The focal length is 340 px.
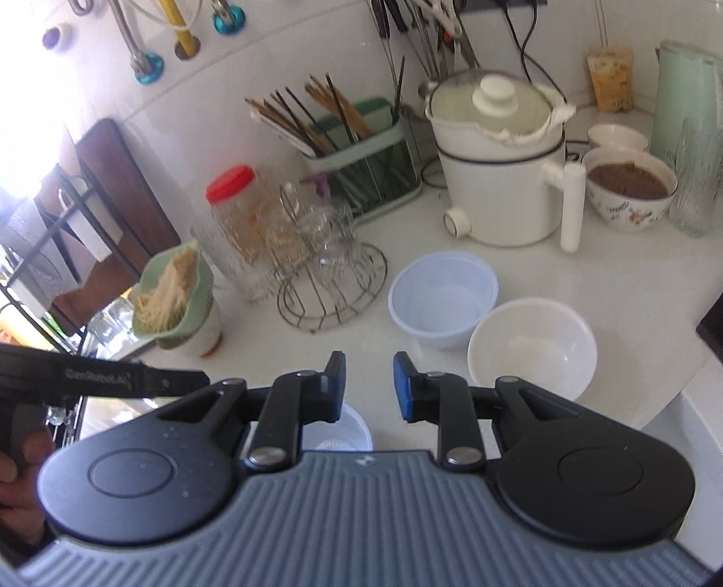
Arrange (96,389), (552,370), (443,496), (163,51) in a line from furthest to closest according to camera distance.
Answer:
(163,51)
(552,370)
(96,389)
(443,496)

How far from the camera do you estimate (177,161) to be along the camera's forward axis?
1.654 ft

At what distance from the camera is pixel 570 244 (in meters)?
0.345

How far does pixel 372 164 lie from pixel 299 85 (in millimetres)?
192

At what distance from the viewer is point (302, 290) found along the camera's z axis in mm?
494

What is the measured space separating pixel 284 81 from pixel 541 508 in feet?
1.976

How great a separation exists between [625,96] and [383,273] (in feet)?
2.571

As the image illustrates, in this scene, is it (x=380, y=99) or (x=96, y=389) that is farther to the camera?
(x=380, y=99)

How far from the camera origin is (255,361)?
42.6 cm

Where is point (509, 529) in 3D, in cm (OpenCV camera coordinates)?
(2.1, 3.7, 3.6)

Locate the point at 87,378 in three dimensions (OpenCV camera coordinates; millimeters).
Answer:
(-126, 45, 107)

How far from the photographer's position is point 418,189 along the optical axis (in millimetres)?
563

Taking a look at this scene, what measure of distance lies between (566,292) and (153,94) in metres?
0.687

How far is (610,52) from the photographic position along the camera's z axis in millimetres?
507

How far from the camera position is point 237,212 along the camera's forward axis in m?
0.484

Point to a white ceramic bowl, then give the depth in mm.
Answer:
(532, 347), 308 mm

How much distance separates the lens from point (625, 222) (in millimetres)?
337

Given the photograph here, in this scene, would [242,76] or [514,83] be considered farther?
[242,76]
